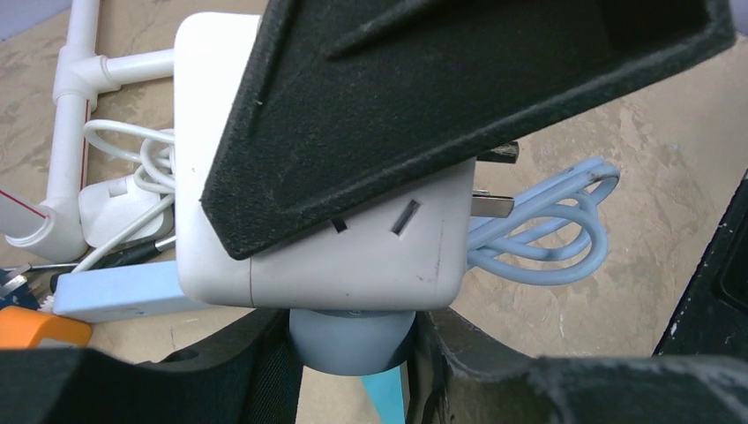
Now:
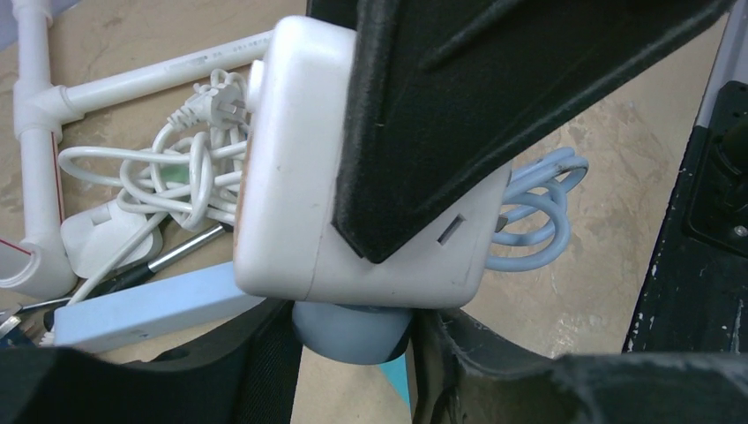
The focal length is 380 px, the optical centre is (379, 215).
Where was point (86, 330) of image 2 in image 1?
[86, 301]
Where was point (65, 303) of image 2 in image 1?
[72, 269]
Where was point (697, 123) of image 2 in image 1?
[746, 176]
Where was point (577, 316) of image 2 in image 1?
hidden
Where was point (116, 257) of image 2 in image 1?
[126, 231]
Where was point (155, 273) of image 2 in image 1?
[161, 252]
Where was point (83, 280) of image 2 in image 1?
[92, 249]
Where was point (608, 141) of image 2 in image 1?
[643, 183]
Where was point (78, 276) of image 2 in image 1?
[88, 245]
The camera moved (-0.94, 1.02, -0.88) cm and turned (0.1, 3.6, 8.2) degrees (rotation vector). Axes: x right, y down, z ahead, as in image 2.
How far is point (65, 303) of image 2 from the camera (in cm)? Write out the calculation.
In image 1: (72, 269)
Lens distortion: small
With the camera's turn undone = (72, 269) rotated by (-0.1, -3.6, -8.2) degrees = (42, 320)
Parallax in x = 42 - 65 = -23 px
Pixels from centre = 42 - 379 = -337 px
Depth = (focal length · move right - pixels from centre · move ahead) / parallax = (380 · (-0.94) - (-337) · (-0.88)) / (-23) = (-357.2 - 296.56) / (-23) = -653.76 / (-23) = 28.4 cm
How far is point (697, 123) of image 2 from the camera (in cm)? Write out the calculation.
In image 1: (746, 176)
Lens distortion: small
With the camera's turn undone = (746, 176) rotated by (-0.1, -3.6, -8.2) degrees = (694, 131)
Parallax in y = 131 - 123 = 8 px, too small to triangulate
Depth ≈ 37.4 cm
